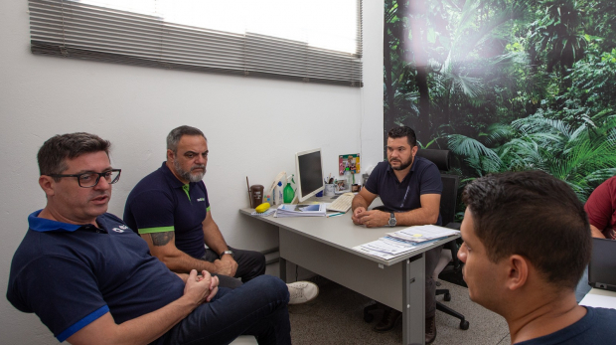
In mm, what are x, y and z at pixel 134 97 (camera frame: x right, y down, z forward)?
(-1149, -494, 2301)

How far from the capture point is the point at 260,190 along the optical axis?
111 inches

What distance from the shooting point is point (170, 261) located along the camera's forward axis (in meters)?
1.92

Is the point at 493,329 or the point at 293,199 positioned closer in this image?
the point at 493,329

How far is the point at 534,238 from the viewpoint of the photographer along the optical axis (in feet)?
2.04

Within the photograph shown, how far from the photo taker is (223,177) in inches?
107

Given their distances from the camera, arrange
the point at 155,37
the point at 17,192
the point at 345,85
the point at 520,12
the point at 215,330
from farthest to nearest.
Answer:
the point at 345,85 > the point at 520,12 > the point at 155,37 > the point at 17,192 > the point at 215,330

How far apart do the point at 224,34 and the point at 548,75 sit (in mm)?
2543

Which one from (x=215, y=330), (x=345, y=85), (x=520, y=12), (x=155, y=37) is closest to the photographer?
(x=215, y=330)

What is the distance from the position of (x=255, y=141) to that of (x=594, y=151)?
2.59m

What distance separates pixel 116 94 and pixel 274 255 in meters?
1.76

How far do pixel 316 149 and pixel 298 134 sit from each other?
0.27 meters

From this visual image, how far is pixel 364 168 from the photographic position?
12.3 ft

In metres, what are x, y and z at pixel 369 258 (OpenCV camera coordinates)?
(0.31, 0.44, 1.78)

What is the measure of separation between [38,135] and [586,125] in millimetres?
3682

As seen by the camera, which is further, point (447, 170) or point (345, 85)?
point (345, 85)

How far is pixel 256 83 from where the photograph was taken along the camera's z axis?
286 centimetres

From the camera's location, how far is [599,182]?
8.56 ft

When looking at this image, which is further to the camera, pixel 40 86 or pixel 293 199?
pixel 293 199

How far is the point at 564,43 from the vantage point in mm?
2605

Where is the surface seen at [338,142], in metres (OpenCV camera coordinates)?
(0.31, -0.30, 3.51)

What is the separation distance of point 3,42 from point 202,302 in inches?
69.6

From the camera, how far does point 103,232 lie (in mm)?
1384
